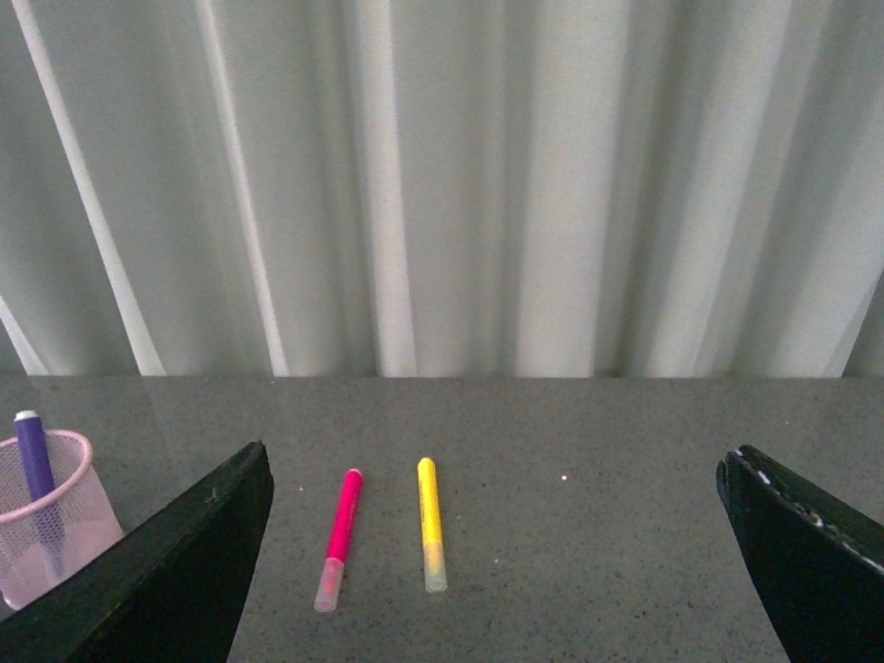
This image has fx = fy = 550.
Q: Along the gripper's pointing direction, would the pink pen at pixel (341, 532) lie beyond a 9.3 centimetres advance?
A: yes
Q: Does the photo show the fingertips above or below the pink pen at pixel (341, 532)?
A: above
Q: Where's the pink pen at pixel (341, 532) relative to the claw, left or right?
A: left
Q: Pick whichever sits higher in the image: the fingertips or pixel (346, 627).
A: the fingertips
